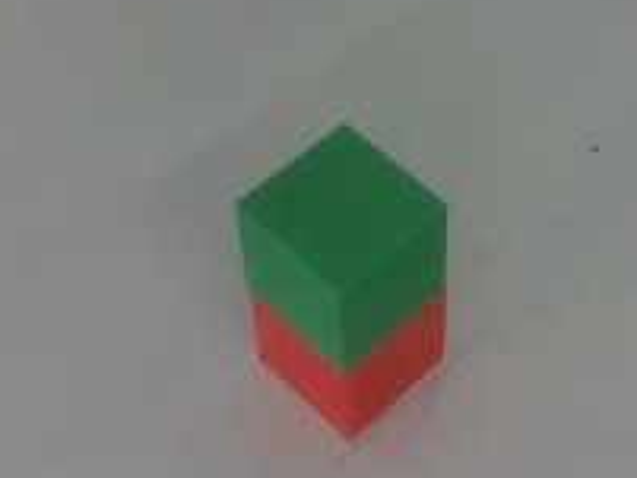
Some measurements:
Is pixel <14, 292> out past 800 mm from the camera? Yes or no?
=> no
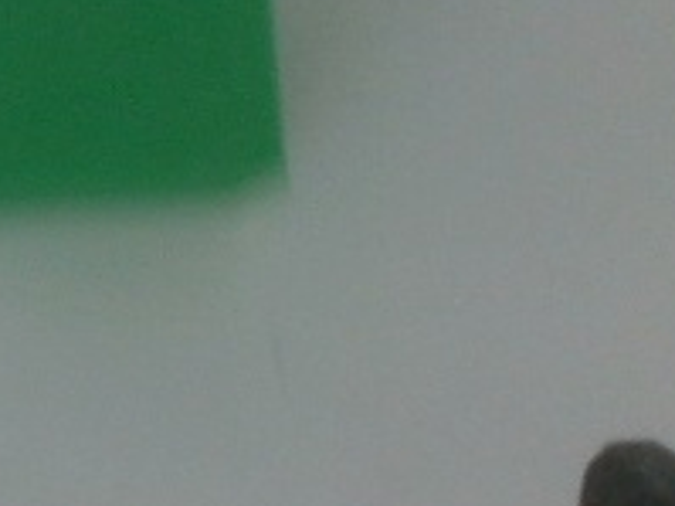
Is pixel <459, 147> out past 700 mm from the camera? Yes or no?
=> no
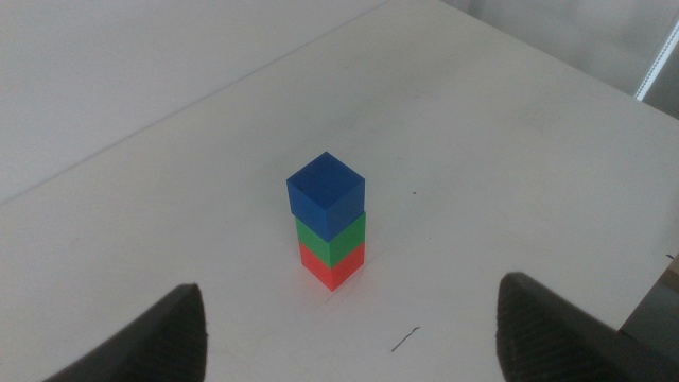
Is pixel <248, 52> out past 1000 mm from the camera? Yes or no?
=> no
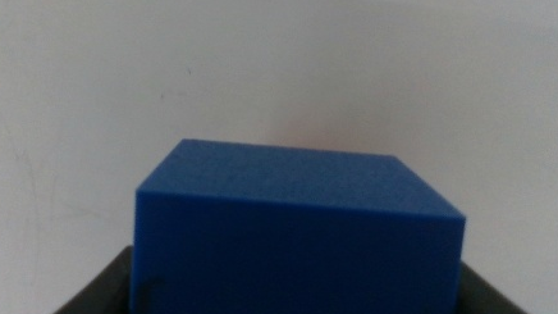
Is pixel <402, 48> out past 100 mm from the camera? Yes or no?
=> yes
